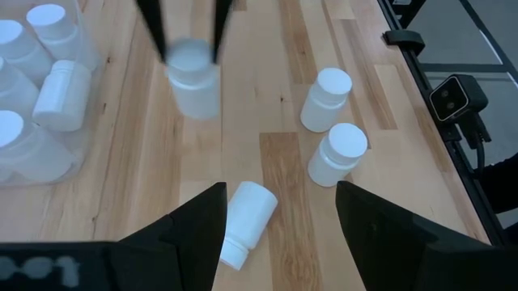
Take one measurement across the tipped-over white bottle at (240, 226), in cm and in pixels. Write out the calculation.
Physical size ≈ 7.0 cm
Opposite edges: (223, 262), (261, 186)
Size in the image = sqrt((261 - 223)^2 + (262 - 186)^2) = 85 px
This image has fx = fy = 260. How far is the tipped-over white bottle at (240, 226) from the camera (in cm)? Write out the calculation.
Depth = focal length * physical size / size in the image = 260 * 7.0 / 85 = 21.4 cm
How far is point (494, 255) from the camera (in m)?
0.04
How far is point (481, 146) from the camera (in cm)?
29.3
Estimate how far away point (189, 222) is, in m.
0.07
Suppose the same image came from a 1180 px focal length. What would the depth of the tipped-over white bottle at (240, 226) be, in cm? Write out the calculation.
Depth = focal length * physical size / size in the image = 1180 * 7.0 / 85 = 97.2 cm
